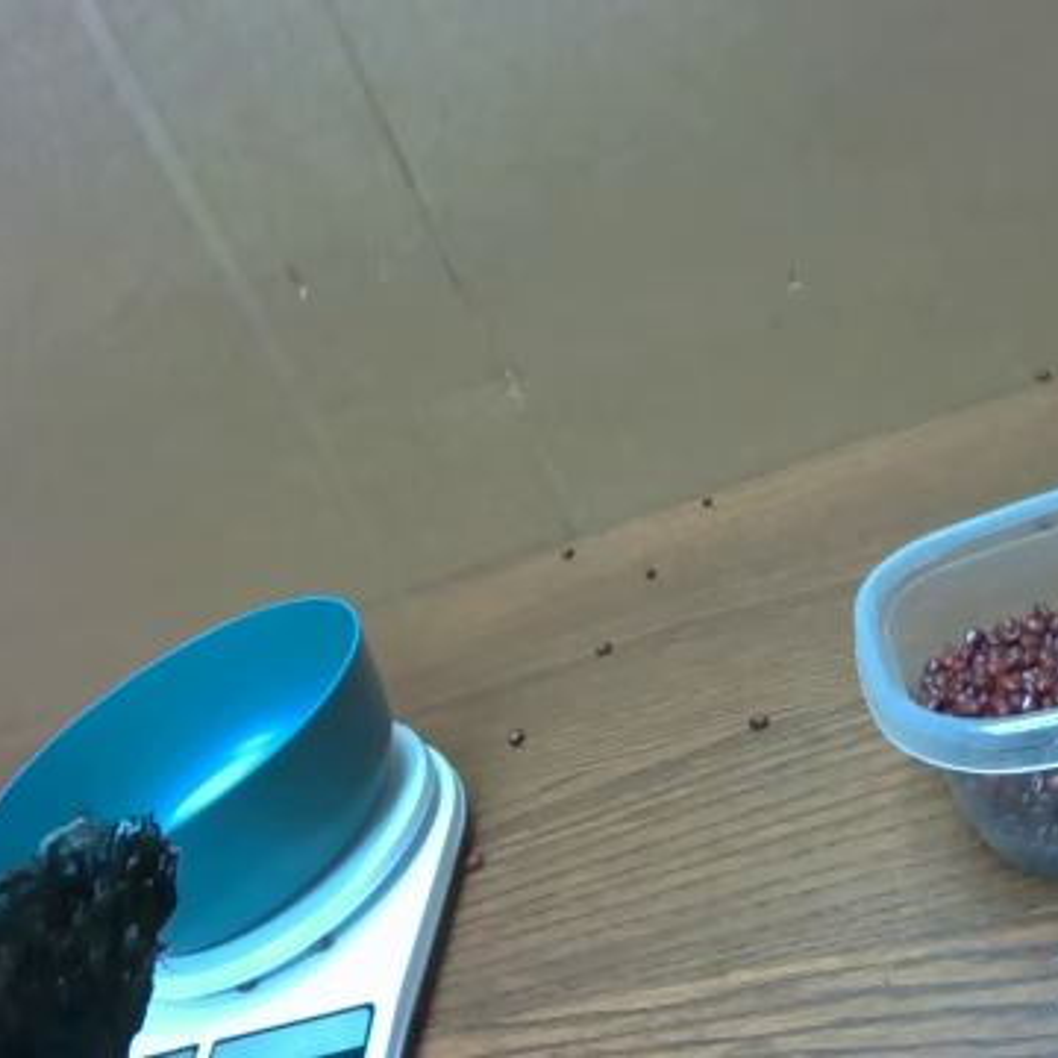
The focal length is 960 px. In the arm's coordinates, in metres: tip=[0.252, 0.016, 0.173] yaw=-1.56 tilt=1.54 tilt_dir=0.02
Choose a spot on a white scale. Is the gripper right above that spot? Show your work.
White scale: pixel (304, 985)
Spot straight below the gripper: below the picture
Error right in the picture ≈ -0.198 m
Error up in the picture ≈ 0.163 m
Picture right, in the arm's axes = (cos(yaw), sin(yaw)) = (cos(-1.56), sin(-1.56)) = (0.011, -1.000)
Picture up, in the arm's axes = (-sin(yaw), cos(yaw)) = (1.000, 0.011)
Move = error right · picture right + error up · picture up = -0.198 · (0.011, -1.000) + 0.163 · (1.000, 0.011) = (0.161, 0.200) m
New position = tip + move = (0.252, 0.016) + (0.161, 0.200) = (0.413, 0.216) m
Distance to move = √(0.161² + 0.200²) = 0.257 m
Lined up (within 0.02 m)? 0.257 ≥ 0.02, so no
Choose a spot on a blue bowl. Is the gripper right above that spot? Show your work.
Blue bowl: pixel (257, 695)
Spot straight below the gripper: below the picture
Error right in the picture ≈ -0.250 m
Error up in the picture ≈ 0.307 m
Picture right, in the arm's axes = (cos(yaw), sin(yaw)) = (cos(-1.56), sin(-1.56)) = (0.011, -1.000)
Picture up, in the arm's axes = (-sin(yaw), cos(yaw)) = (1.000, 0.011)
Move = error right · picture right + error up · picture up = -0.250 · (0.011, -1.000) + 0.307 · (1.000, 0.011) = (0.304, 0.253) m
New position = tip + move = (0.252, 0.016) + (0.304, 0.253) = (0.556, 0.269) m
Distance to move = √(0.304² + 0.253²) = 0.396 m
Lined up (within 0.02 m)? 0.396 ≥ 0.02, so no
